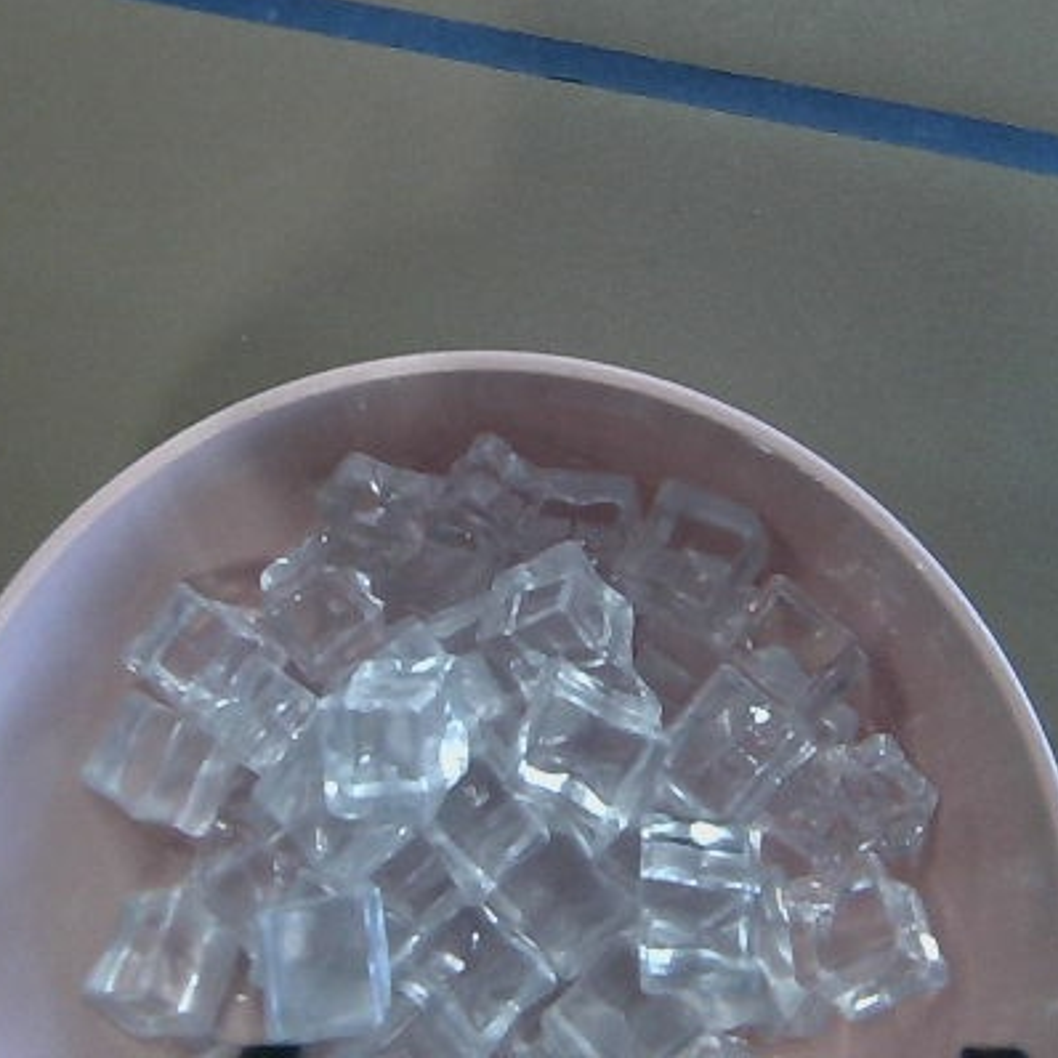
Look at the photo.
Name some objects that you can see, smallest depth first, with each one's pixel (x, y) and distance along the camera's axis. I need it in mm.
- clear plastic cube: [394, 740]; 219 mm
- clear plastic cube: [325, 963]; 229 mm
- clear plastic cube: [700, 894]; 237 mm
- clear plastic cube: [591, 753]; 238 mm
- clear plastic cube: [556, 897]; 238 mm
- clear plastic cube: [482, 830]; 238 mm
- clear plastic cube: [482, 976]; 239 mm
- clear plastic cube: [418, 889]; 239 mm
- clear plastic cube: [870, 945]; 244 mm
- clear plastic cube: [735, 740]; 248 mm
- clear plastic cube: [551, 604]; 249 mm
- clear plastic cube: [785, 615]; 251 mm
- clear plastic cube: [697, 548]; 256 mm
- clear plastic cube: [168, 968]; 259 mm
- clear plastic cube: [190, 655]; 259 mm
- clear plastic cube: [158, 764]; 261 mm
- clear plastic cube: [328, 618]; 264 mm

